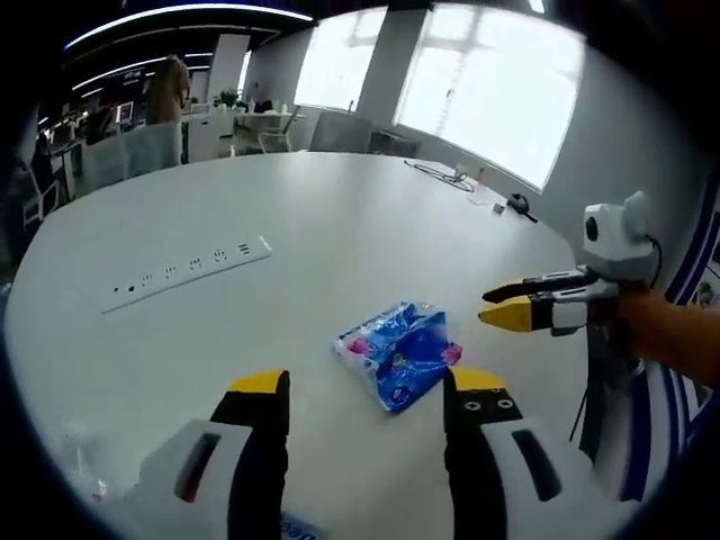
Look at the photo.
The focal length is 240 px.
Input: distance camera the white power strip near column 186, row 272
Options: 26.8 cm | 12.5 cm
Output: 26.8 cm
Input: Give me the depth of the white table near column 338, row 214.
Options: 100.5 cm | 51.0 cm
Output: 51.0 cm
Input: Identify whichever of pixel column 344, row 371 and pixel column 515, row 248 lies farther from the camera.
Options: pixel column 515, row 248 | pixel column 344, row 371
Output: pixel column 515, row 248
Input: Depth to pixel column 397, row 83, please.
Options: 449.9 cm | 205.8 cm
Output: 205.8 cm
